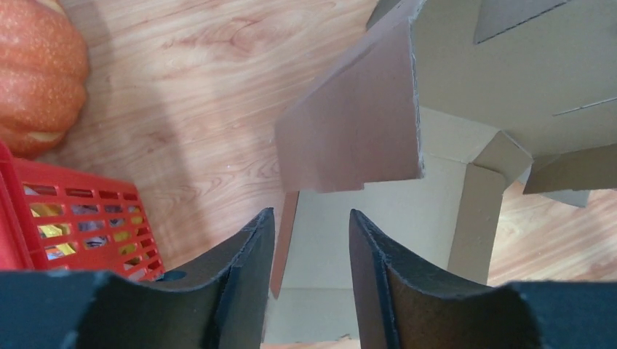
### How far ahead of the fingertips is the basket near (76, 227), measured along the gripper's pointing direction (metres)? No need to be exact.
Something like 0.04 metres.

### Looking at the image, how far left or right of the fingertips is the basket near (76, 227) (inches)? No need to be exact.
7 inches to the left or so.

